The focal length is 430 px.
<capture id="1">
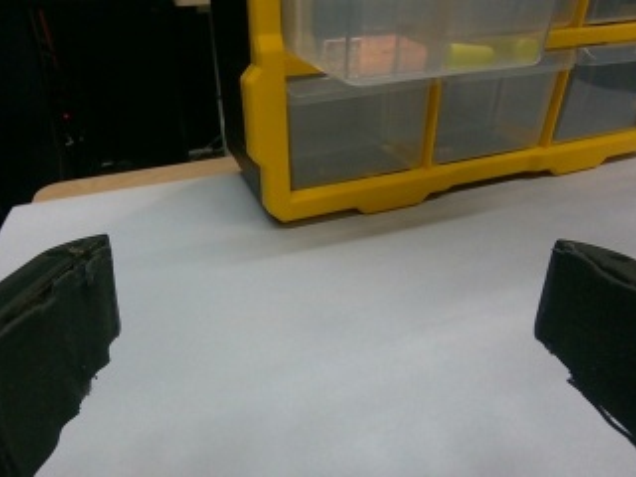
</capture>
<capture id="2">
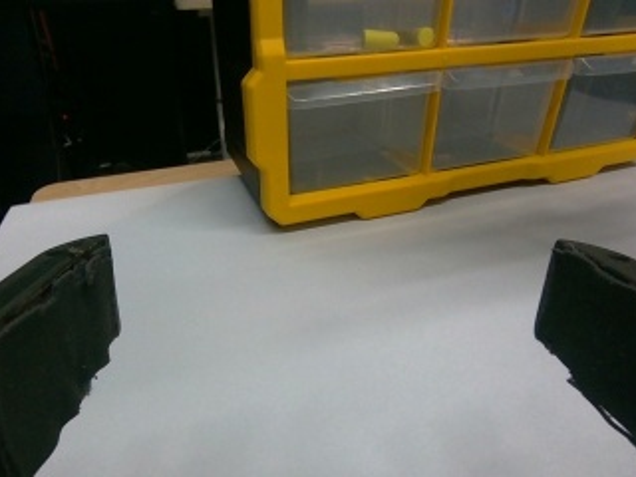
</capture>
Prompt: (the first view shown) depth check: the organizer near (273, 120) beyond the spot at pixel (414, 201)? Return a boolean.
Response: false

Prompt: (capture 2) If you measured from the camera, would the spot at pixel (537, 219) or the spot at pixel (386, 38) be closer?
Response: Between the spot at pixel (537, 219) and the spot at pixel (386, 38), the one that comes first in depth is the spot at pixel (386, 38).

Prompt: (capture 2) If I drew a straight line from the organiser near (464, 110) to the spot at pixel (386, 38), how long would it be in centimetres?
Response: A string stretched from the organiser near (464, 110) to the spot at pixel (386, 38) would measure 9.2 cm.

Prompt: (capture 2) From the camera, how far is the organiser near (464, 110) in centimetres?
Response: From where the picture was taken, the organiser near (464, 110) is about 34.4 cm away.

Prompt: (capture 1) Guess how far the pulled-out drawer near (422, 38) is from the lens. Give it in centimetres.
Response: The pulled-out drawer near (422, 38) sits 21.0 cm from the camera.

